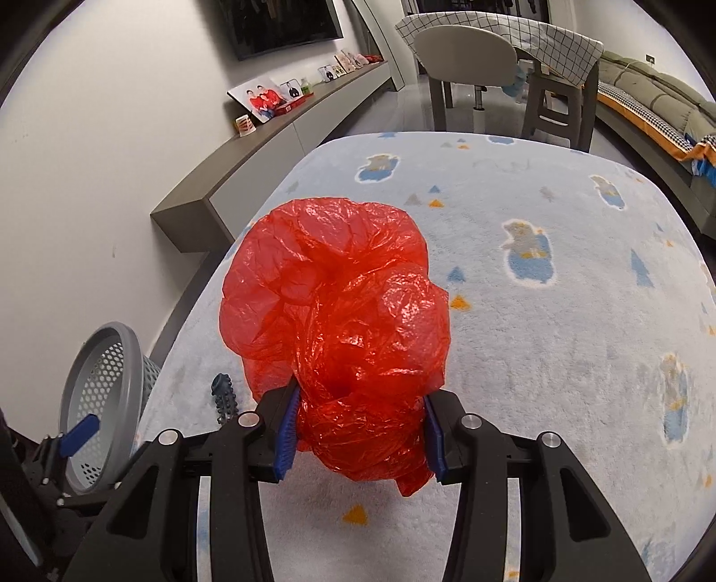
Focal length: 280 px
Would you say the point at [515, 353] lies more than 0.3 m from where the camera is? Nope.
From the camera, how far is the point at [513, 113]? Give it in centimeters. 163.1 cm.
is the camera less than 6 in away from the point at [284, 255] Yep.
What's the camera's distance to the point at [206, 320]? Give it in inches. 10.2 in.
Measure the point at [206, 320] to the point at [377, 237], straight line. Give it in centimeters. 23.2 cm.
